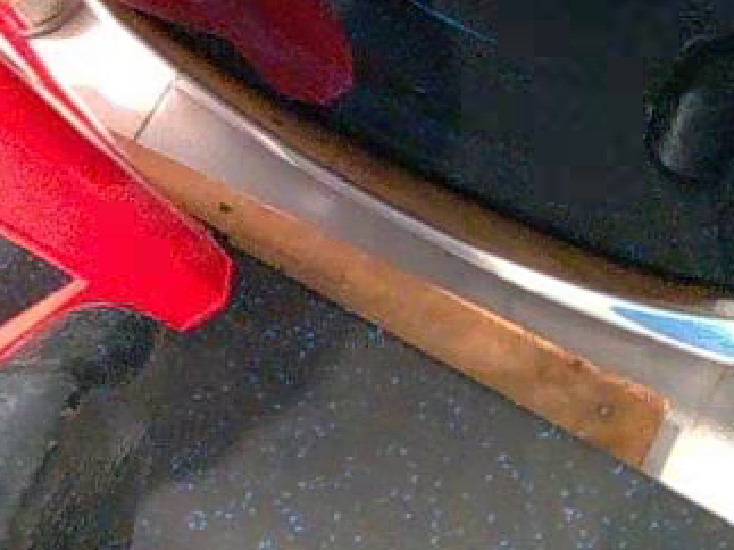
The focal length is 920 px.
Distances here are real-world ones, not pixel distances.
line length the spot at pixel 573,537 to the spot at pixel 182,387: 11 inches
the spot at pixel 573,537 camera depth: 24 inches
the spot at pixel 198,210 z-depth: 29 inches
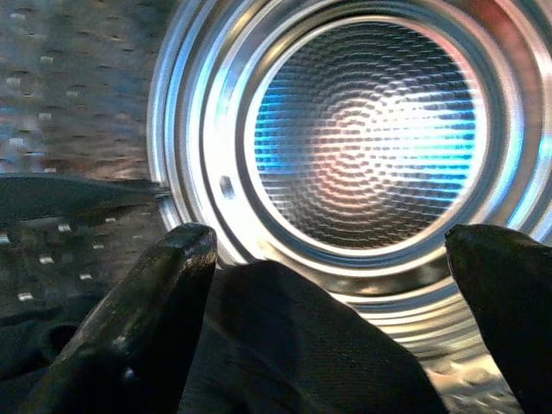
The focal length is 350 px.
line length the spot at pixel 185,189 to the dark garment at 285,346: 17 inches
the spot at pixel 371,91 camera depth: 18 inches
the spot at pixel 372,28 z-depth: 18 inches
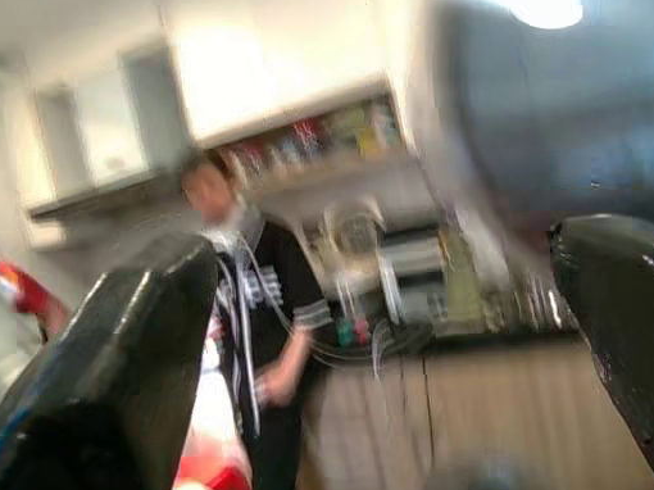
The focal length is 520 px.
the spot at pixel 128,300 camera depth: 3 inches
the spot at pixel 614,346 z-depth: 3 inches
